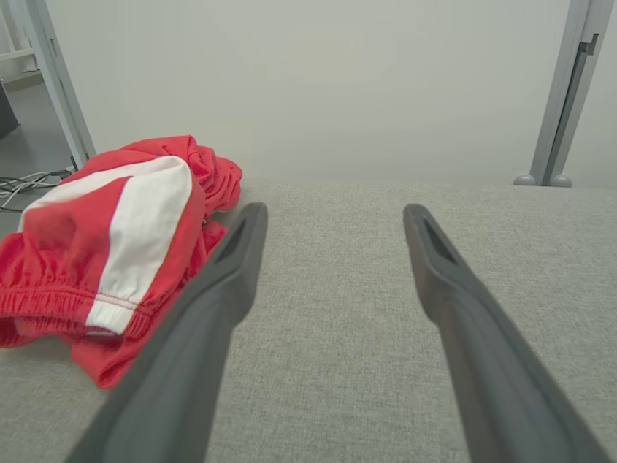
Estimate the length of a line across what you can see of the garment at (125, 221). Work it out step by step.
Actual span ≈ 17.8 cm
Edges: (41, 337), (189, 136)
Span in pixels = √((189 - 41)² + (337 - 136)²) = 250 px
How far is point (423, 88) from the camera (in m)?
0.647
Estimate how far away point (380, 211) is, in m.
0.372
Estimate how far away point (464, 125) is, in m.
0.669
